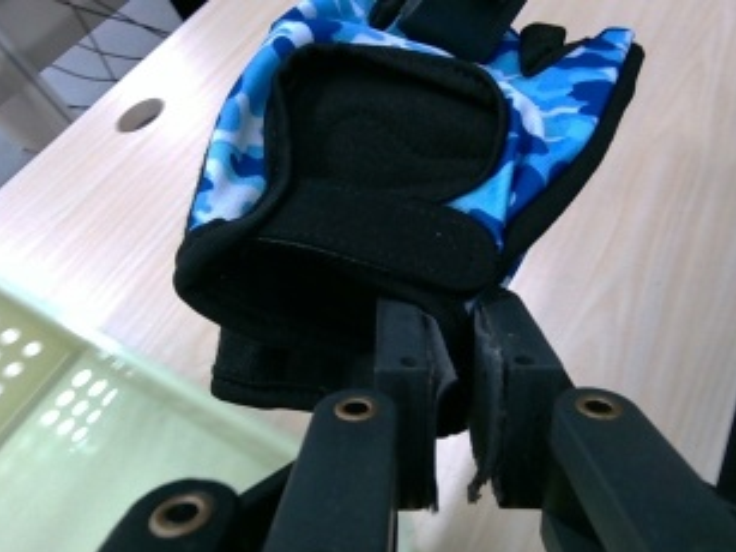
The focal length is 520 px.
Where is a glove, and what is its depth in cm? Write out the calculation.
Location: (401, 157)
Opposite edges: (197, 191), (544, 229)
Size in pixels = sqrt((544 - 197)**2 + (229 - 191)**2) = 349 px
Physical size ~ 5.9 cm
Depth = focal length * physical size / size in pixels = 520 * 5.9 / 349 = 8.8 cm
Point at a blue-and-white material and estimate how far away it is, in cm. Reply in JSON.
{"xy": [557, 102], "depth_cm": 9.9}
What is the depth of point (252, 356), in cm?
10.1
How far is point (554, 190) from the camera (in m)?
0.090
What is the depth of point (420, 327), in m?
0.083
